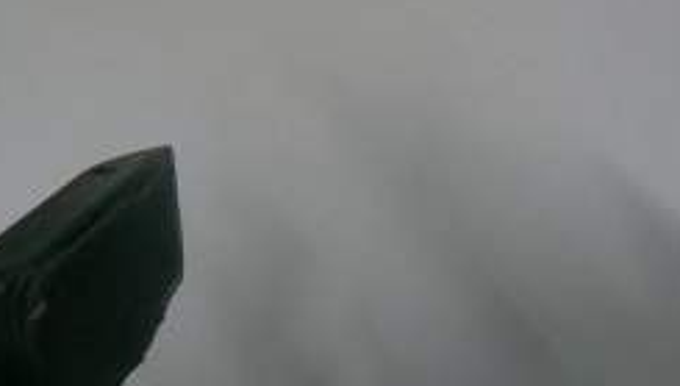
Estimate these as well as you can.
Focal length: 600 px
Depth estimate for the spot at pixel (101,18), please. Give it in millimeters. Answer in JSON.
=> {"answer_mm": 181}
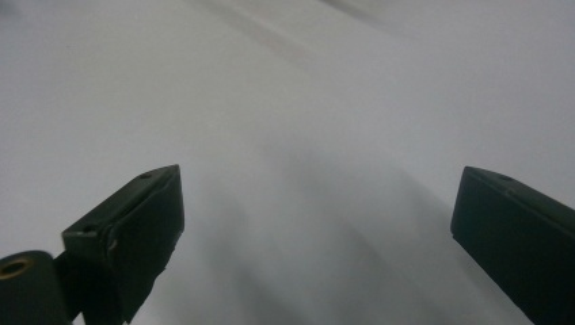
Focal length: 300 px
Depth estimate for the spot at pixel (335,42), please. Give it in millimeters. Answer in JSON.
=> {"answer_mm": 199}
